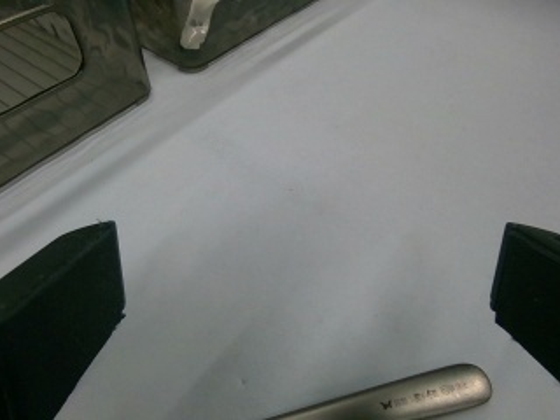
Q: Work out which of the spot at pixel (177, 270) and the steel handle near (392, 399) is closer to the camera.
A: steel handle near (392, 399)
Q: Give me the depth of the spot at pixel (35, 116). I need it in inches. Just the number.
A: 6.4
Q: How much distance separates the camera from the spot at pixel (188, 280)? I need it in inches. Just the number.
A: 5.7
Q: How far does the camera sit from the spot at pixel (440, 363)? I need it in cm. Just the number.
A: 13.2
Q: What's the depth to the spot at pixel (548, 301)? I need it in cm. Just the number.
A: 7.5
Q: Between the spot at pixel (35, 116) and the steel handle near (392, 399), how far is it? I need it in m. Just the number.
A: 0.180
